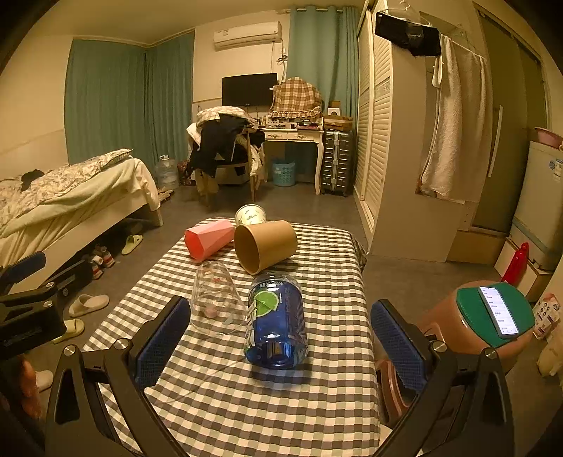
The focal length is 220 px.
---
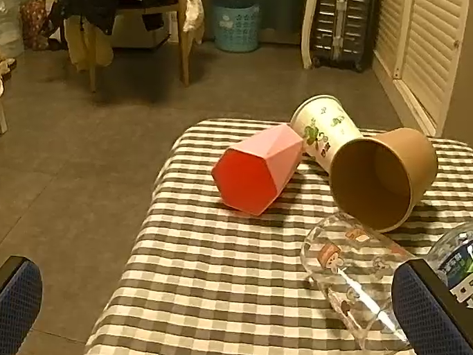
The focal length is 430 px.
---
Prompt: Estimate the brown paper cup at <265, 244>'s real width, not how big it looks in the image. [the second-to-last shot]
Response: Something like 7.5 centimeters.

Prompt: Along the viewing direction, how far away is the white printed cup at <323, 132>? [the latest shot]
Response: The white printed cup at <323, 132> sits about 44.0 centimeters away.

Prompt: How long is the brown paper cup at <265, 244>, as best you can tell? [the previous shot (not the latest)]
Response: 11.6 centimeters end to end.

